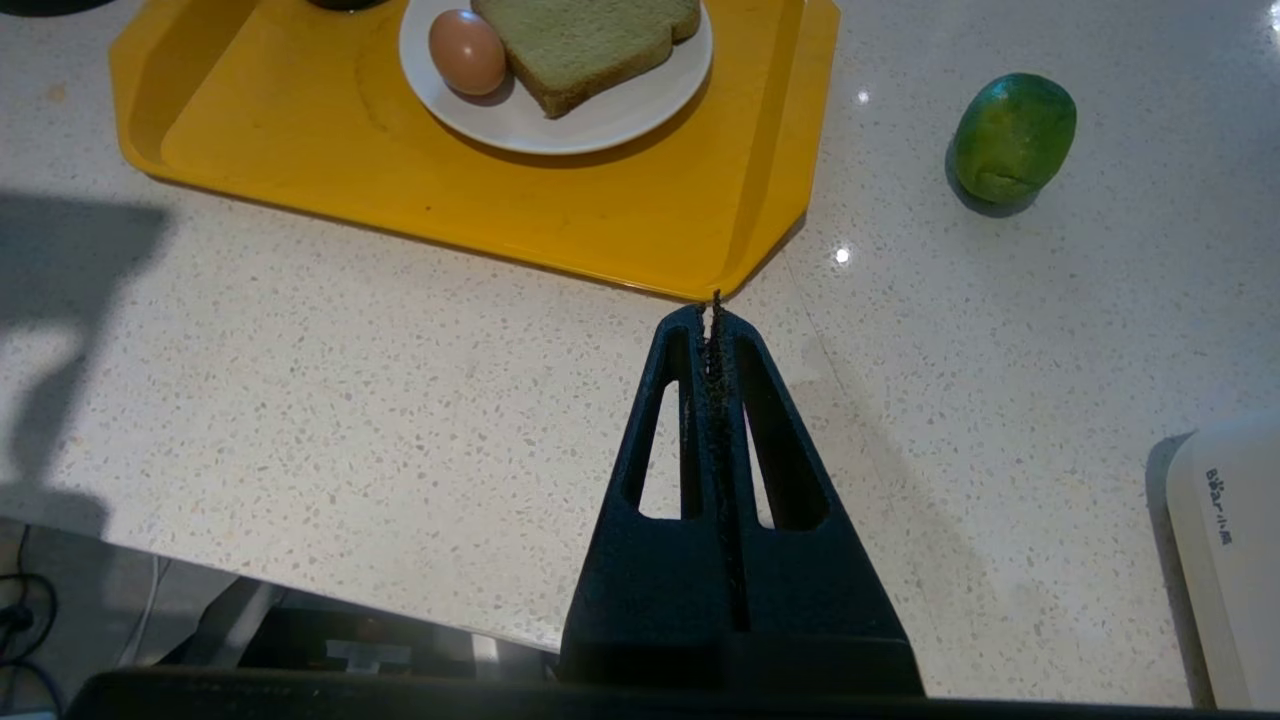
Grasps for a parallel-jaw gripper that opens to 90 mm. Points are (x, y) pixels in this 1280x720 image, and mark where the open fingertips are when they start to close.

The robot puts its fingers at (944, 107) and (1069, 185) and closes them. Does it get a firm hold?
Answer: Yes

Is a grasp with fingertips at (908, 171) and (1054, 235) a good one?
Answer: No

